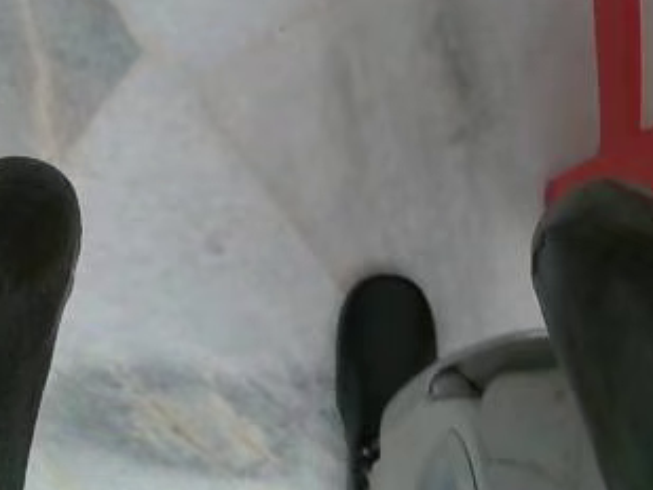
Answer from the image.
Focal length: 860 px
Is the gap between the camera and the surface at 100,146 smaller than 1000 mm? Return a boolean. -> true
Find the distance between the surface at 616,461 and the camera. No need to be exact. Answer in a sentence. -> That's 89 mm.
The surface at 457,442 or the surface at 269,146: which one is farther away from the camera? Answer in a sentence. -> It's the surface at 269,146.
